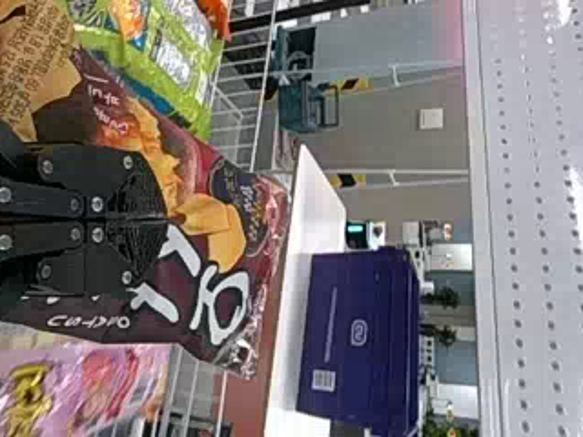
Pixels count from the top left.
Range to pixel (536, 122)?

381 mm

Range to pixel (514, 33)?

416 mm

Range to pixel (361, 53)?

2425 mm

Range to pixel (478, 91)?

411 mm

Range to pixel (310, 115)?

2133 mm

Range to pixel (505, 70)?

408 mm

